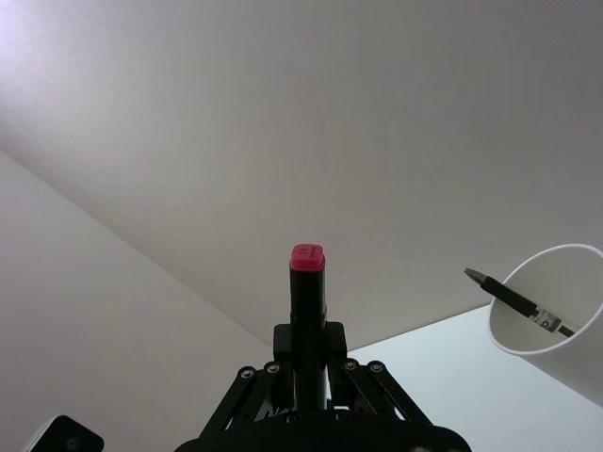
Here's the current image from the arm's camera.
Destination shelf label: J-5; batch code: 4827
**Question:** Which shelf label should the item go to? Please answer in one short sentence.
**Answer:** The item should go to shelf J-5.

**Question:** Please tell me whether the pen @ (306,293) or the point at (430,213) is farther from the camera.
**Answer:** point at (430,213)

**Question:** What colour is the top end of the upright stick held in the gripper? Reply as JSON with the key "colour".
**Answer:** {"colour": "red"}

**Question:** From this vantage point, how far off is the point at (162,335), in m? A rough figure will do. Number only.
**Answer:** 0.76

**Question:** Range to the point at (549,180), in m? A rough figure will do. Number only.
**Answer:** 0.34

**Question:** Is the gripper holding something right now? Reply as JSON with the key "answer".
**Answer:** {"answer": "yes"}

**Question:** Distance of the point at (559,102) from the lens, in m? A rough figure will do. Number only.
**Answer:** 0.29

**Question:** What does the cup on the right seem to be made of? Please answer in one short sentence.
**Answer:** It seems to be made of smooth plastic or ceramic.

